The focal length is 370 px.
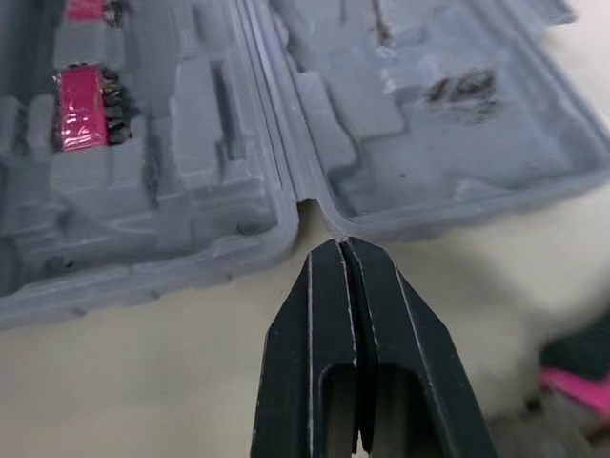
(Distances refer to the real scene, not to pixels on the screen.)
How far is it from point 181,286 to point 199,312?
11mm

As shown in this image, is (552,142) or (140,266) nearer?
(140,266)

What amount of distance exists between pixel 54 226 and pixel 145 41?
102 millimetres

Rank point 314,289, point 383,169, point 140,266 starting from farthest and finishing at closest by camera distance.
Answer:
point 383,169
point 140,266
point 314,289

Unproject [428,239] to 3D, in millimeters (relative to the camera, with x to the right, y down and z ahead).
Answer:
(46, 3, 142)

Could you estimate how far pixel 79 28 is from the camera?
18.2cm

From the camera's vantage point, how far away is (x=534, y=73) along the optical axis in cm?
16.7

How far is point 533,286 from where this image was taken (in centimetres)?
13.3

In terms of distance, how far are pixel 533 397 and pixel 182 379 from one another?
11.1cm

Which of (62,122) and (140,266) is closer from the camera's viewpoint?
(140,266)

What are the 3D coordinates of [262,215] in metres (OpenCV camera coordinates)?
(-0.017, -0.006, 0.142)

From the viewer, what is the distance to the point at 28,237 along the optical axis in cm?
12.8

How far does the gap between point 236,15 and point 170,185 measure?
0.096 m

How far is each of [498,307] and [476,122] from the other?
81 millimetres

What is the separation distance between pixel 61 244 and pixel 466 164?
0.155 meters

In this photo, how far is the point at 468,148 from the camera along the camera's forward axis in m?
0.157

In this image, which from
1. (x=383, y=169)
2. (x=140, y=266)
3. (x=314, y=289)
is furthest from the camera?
(x=383, y=169)

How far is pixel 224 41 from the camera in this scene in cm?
17.7

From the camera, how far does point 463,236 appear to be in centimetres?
14.1

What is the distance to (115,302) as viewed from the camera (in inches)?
4.73

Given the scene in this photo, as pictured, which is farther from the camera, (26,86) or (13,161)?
(26,86)

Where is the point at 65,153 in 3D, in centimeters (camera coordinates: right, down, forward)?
(-9.5, -3.0, 14.4)

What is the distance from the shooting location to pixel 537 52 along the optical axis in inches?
6.72
